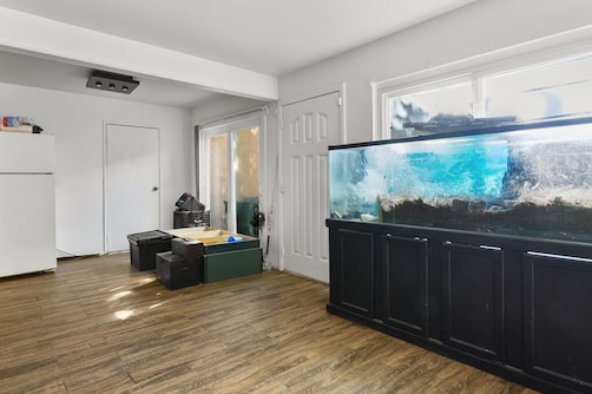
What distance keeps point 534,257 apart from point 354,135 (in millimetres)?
2015

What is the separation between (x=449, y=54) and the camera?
2766 millimetres

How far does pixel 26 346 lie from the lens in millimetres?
2374

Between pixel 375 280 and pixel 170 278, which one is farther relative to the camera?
pixel 170 278

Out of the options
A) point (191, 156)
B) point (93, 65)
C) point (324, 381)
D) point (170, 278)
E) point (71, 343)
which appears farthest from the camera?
point (191, 156)

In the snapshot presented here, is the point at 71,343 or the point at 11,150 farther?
the point at 11,150

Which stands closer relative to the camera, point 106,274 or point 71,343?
point 71,343

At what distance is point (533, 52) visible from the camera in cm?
240

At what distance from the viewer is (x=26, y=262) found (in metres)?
4.08

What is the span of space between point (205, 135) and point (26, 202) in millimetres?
2849

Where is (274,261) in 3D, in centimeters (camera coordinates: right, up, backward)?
(-30, -87, -464)

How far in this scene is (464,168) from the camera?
2.15m

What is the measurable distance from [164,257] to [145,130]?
9.55 ft

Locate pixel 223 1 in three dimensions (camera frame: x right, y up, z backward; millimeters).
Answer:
(-546, 1465, -2513)

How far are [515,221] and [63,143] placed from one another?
5653mm

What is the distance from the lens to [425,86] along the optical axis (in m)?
3.00

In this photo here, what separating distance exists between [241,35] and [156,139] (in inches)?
136

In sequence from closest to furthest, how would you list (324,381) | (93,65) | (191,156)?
1. (324,381)
2. (93,65)
3. (191,156)

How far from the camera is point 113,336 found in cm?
254

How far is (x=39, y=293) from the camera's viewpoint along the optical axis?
3.52 metres

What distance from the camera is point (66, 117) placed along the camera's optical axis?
16.3 ft

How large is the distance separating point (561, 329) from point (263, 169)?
3.62m

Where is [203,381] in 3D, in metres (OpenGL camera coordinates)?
(-0.54, -1.07, -1.98)
